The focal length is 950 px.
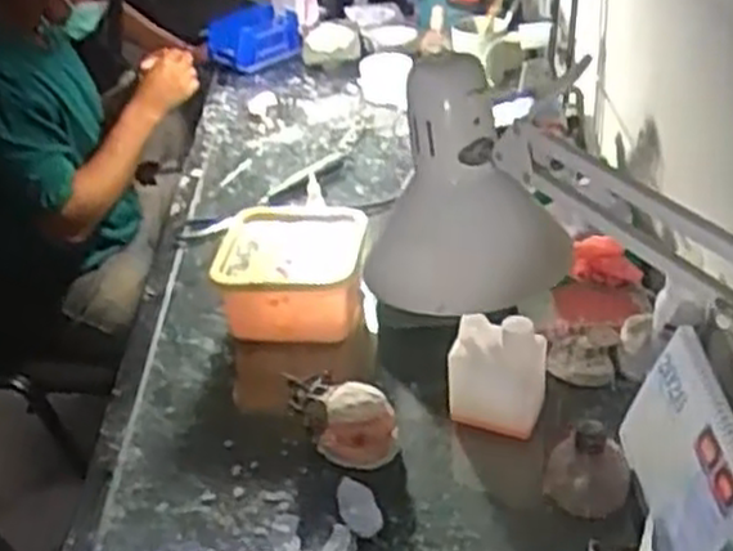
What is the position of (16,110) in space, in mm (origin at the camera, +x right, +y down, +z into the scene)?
(-517, -244, 1403)

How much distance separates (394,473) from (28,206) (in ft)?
3.21

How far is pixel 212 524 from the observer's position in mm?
916

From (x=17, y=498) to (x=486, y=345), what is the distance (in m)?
1.14

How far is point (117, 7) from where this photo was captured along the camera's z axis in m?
2.02

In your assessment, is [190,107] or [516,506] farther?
[190,107]

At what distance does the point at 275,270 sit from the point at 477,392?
11.13 inches

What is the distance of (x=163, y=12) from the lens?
2.54 metres

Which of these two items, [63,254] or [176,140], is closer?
[63,254]

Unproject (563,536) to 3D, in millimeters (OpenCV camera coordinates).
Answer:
(213, 280, 1025)

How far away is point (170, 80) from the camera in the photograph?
1540 mm

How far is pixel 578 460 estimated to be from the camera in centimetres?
87.7

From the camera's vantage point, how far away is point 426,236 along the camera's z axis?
2.190 ft

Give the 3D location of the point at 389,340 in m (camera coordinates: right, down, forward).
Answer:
(0.027, 0.078, 1.148)

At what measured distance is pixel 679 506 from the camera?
2.665ft

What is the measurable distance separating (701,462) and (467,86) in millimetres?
380

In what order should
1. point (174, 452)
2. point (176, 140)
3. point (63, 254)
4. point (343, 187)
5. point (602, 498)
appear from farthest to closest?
point (176, 140) > point (63, 254) > point (343, 187) > point (174, 452) > point (602, 498)

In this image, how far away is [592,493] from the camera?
86.9cm

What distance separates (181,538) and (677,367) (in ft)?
1.61

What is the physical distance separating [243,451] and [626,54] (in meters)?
0.65

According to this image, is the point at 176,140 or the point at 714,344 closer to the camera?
the point at 714,344

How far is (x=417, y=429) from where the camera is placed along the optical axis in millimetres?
1004

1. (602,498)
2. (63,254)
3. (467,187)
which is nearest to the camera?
(467,187)
